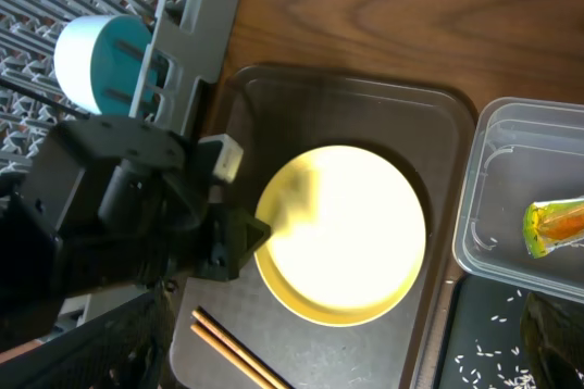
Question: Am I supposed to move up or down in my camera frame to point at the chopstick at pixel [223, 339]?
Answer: down

